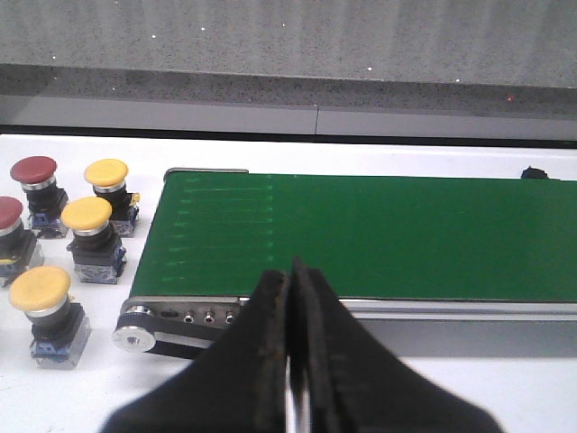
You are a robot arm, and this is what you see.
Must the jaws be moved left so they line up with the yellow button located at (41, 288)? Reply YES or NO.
YES
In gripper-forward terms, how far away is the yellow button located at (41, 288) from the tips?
about 17.2 centimeters
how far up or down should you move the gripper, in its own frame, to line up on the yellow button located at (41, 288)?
down: 9.4 centimeters
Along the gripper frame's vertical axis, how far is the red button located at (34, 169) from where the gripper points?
down: 4.6 centimeters
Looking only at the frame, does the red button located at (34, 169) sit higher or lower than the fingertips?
higher
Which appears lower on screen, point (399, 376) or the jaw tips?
point (399, 376)
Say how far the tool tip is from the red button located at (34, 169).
about 37.5 centimeters
